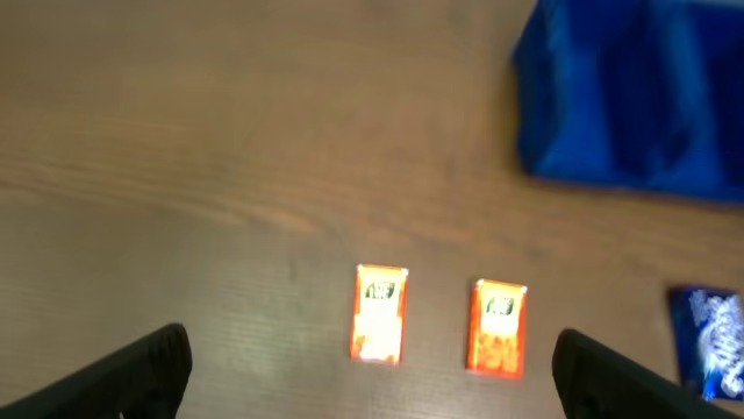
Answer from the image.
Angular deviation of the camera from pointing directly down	21°
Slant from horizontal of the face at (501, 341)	4°
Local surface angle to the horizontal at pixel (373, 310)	8°
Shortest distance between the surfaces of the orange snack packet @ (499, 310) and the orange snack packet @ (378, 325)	5 cm
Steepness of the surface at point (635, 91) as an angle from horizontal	88°
